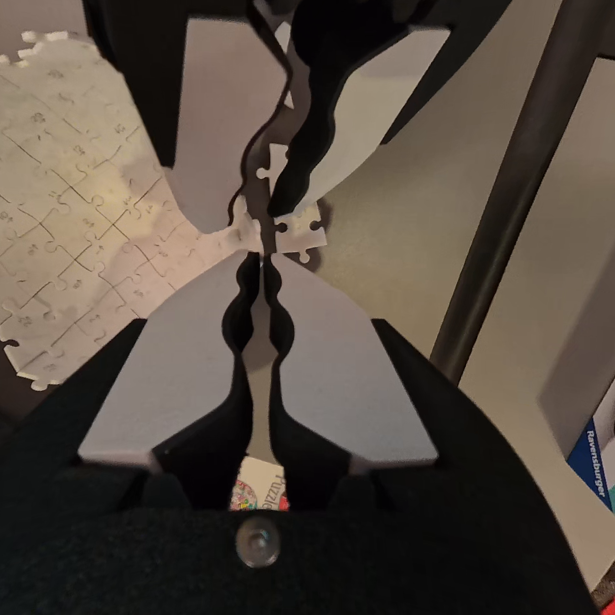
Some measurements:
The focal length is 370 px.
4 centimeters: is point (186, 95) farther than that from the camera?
Yes
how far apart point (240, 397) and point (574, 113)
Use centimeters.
21.9
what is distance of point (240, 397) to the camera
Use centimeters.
7.5
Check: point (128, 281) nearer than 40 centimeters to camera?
Yes
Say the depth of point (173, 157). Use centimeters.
9.4
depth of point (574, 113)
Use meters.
0.194
